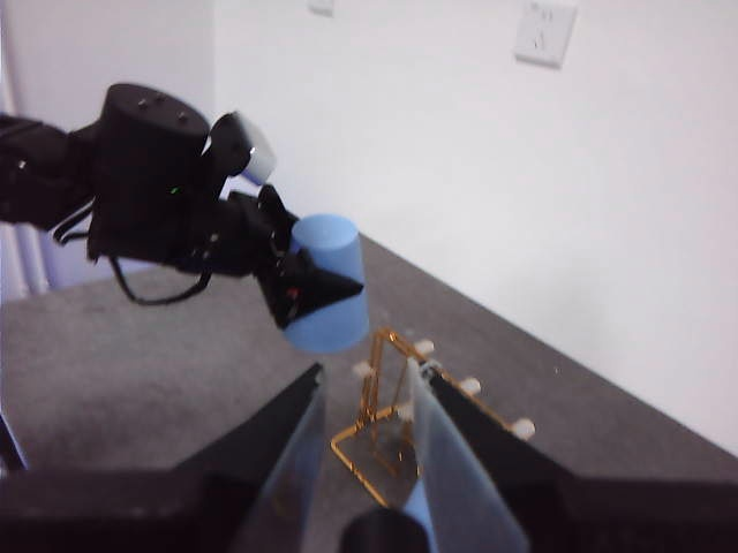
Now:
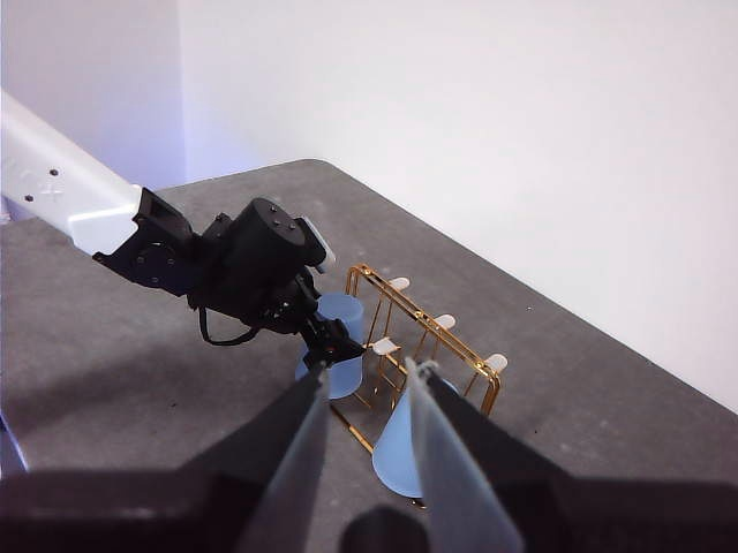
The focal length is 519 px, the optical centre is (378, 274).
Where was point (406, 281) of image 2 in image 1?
[430, 345]
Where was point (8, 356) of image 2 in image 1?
[42, 421]
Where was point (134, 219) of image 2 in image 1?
moved
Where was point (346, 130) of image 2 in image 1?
[369, 198]
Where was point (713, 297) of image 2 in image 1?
out of view
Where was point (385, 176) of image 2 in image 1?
[407, 241]
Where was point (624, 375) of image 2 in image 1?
[658, 441]
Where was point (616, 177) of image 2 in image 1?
[636, 240]
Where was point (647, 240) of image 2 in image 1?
[672, 301]
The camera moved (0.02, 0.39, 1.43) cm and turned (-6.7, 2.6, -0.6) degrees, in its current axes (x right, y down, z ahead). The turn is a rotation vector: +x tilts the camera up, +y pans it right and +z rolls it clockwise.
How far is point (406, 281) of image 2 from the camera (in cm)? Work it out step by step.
In image 1: (430, 345)
Lens distortion: small
With the camera's turn undone = (430, 345) rotated by (6.7, -2.6, 0.6) degrees = (405, 284)
Shift in y = 284 - 281 = 3 px, too small to triangulate
Depth by eye: about 64.7 cm
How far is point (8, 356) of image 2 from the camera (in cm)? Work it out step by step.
In image 1: (42, 421)
Lens distortion: small
With the camera's turn undone = (42, 421) rotated by (6.7, -2.6, 0.6) degrees = (16, 357)
Shift in x = 16 - 8 = 8 px, too small to triangulate
Depth by eye: about 63.5 cm
